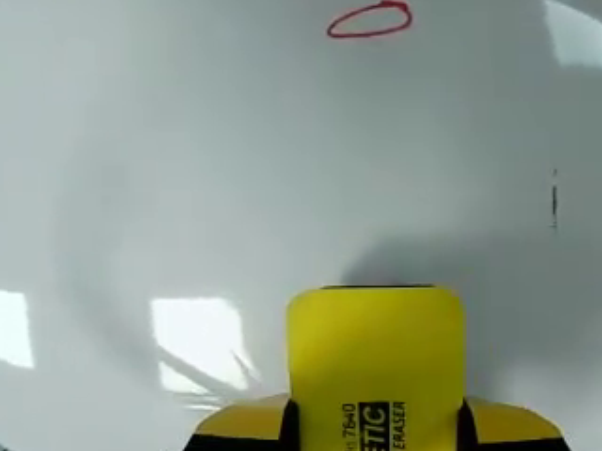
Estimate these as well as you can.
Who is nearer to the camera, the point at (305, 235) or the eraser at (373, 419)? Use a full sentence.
Measured from the camera, the closer of the point at (305, 235) and the eraser at (373, 419) is the eraser at (373, 419).

